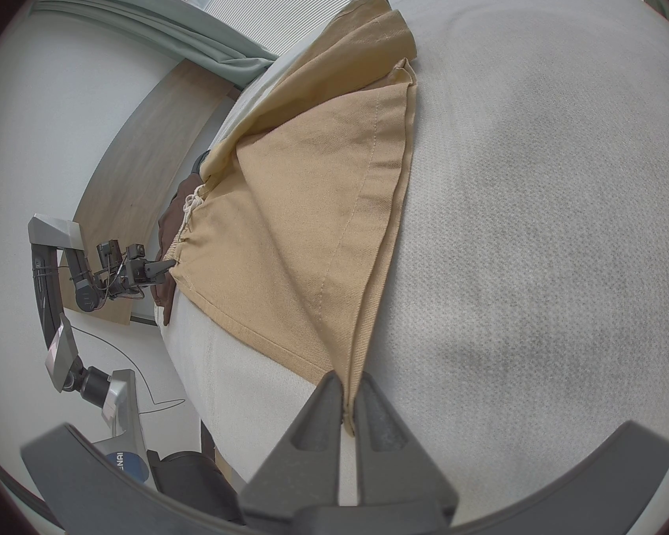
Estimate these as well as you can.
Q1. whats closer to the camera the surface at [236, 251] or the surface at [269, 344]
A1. The surface at [269, 344]

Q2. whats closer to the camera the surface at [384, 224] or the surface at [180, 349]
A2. The surface at [384, 224]

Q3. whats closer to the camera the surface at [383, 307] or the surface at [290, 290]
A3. The surface at [383, 307]

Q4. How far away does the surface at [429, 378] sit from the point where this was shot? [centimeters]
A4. 6.7 centimeters

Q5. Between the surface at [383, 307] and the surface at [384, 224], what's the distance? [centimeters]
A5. 3.9 centimeters

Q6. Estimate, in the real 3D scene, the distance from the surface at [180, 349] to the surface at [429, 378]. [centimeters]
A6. 40.9 centimeters

